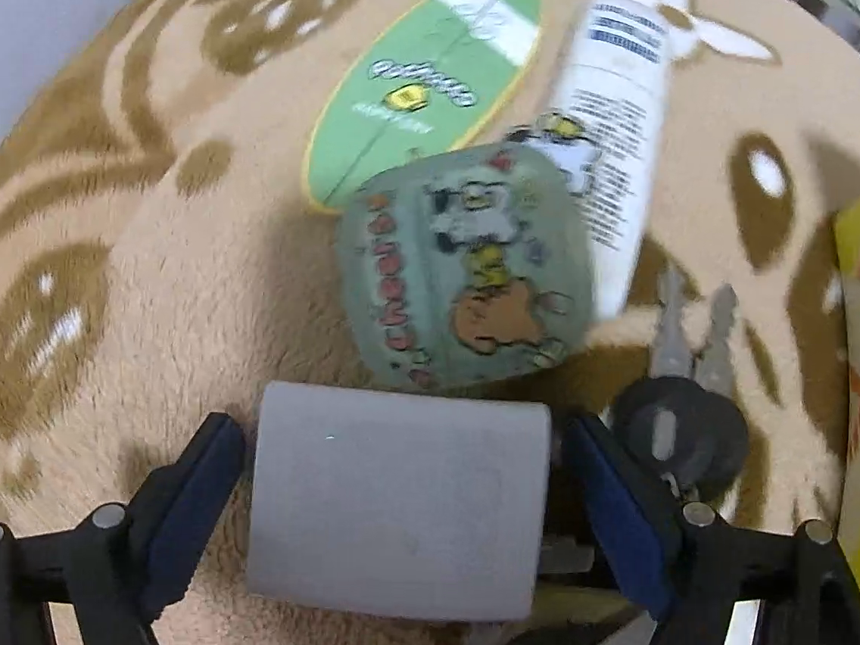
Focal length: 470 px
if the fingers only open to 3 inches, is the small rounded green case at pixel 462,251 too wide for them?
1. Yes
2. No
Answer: 2
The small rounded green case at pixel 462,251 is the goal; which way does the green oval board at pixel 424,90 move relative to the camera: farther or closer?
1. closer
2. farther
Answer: 1
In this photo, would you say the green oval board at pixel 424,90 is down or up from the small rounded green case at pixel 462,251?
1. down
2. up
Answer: 2
